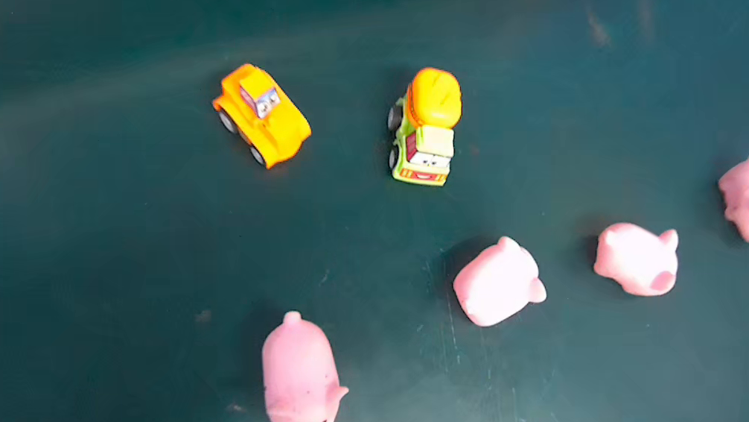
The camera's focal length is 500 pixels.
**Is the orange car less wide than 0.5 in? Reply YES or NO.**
NO

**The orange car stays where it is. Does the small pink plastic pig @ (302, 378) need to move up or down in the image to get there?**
up

